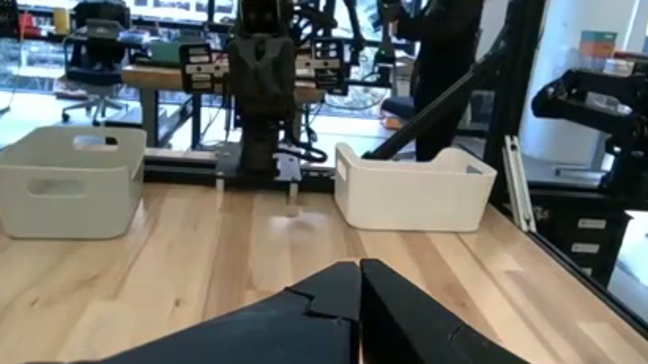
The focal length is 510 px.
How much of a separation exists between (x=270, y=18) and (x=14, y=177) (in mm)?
322

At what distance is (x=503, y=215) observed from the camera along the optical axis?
768 mm

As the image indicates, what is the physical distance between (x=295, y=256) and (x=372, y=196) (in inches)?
5.34

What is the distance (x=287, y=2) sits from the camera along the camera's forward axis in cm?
60.1

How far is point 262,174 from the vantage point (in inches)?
29.84

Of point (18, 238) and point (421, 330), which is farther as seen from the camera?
point (18, 238)

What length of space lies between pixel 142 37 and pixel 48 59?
3.500 ft

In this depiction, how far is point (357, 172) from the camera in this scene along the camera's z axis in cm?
62.8

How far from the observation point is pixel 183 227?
60.5 cm

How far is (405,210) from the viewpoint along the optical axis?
654mm

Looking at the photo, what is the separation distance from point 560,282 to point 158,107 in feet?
5.990

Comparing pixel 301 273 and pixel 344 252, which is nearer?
pixel 301 273

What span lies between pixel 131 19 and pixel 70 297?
3931 millimetres

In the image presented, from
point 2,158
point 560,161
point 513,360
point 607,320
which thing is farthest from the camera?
point 560,161

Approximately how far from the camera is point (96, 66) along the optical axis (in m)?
3.595

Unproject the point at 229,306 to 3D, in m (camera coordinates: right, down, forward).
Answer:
(-0.085, 0.111, 0.452)

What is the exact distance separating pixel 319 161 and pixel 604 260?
1.638 feet

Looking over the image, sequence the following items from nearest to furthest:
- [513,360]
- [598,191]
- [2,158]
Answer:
[513,360]
[2,158]
[598,191]

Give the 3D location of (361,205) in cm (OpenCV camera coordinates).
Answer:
(4.7, 3.0, 64.4)

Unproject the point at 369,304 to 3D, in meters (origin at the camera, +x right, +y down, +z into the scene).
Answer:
(0.008, 0.021, 0.088)

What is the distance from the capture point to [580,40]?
12.437ft

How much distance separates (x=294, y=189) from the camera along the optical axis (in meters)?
0.747
